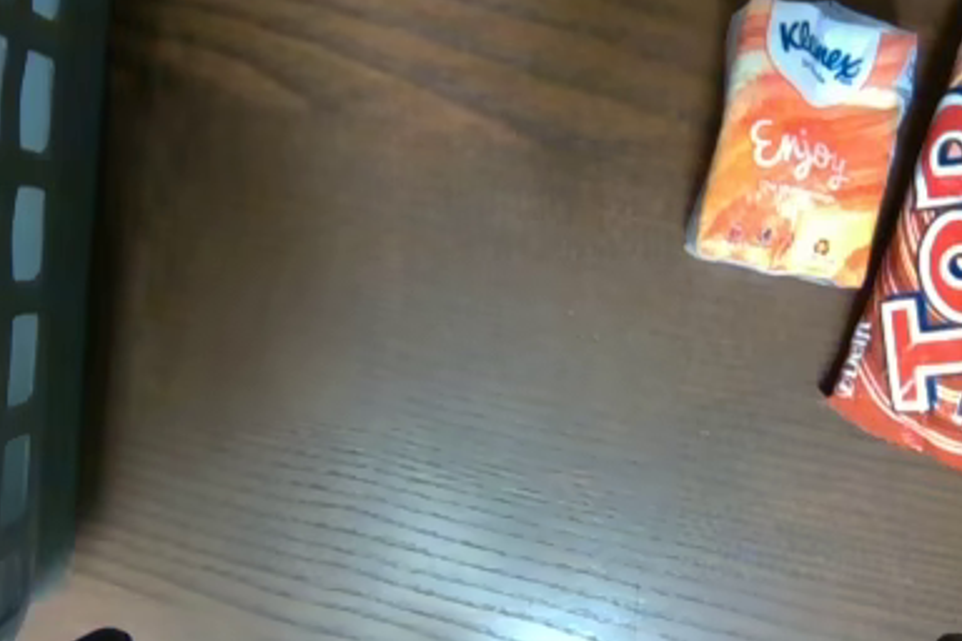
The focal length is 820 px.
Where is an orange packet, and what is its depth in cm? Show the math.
Pixel: (820, 61)
Opposite edges: (777, 272), (832, 3)
Apparent size = sqrt((832 - 777)**2 + (272 - 3)**2) = 275 px
Physical size ~ 7.7 cm
Distance from the camera = focal length * physical size / apparent size = 820 * 7.7 / 275 = 23.0 cm
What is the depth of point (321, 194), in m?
0.274
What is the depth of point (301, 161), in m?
0.273
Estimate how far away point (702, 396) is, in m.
0.272
